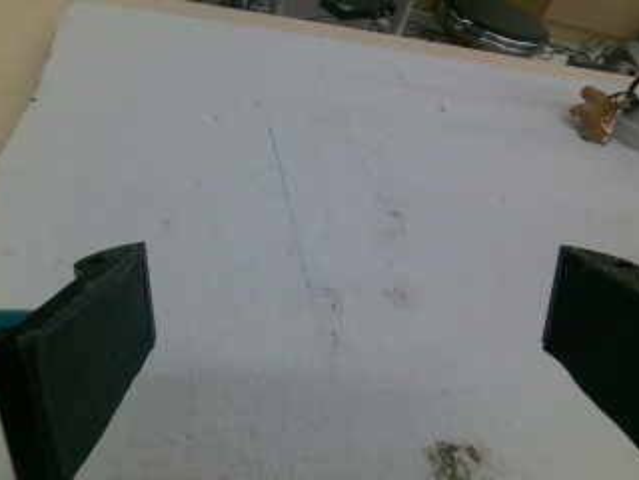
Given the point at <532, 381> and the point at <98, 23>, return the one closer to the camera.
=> point at <532, 381>
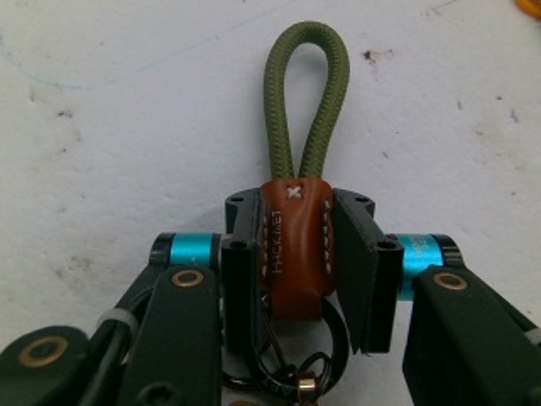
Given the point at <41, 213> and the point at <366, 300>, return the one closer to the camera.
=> point at <366, 300>
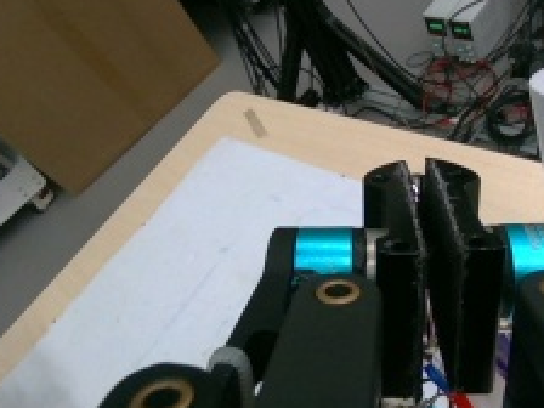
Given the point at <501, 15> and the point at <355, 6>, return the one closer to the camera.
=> point at <501, 15>
